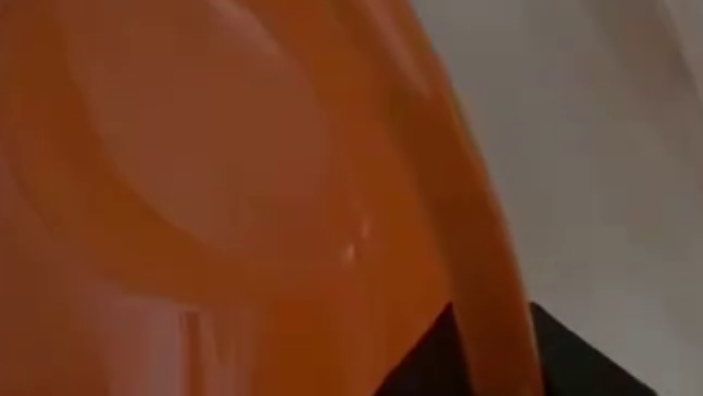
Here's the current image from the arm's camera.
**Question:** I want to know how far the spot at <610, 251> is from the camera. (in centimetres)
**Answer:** Around 26.1 centimetres.

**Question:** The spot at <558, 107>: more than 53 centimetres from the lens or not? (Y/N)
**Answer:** N

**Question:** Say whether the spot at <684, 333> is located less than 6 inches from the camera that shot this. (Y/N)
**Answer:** N

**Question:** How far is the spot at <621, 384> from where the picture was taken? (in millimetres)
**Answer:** Depth: 73 millimetres.

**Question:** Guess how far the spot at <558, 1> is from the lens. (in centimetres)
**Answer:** It's 25.8 centimetres away.

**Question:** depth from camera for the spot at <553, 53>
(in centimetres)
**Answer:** That's 26.2 centimetres.

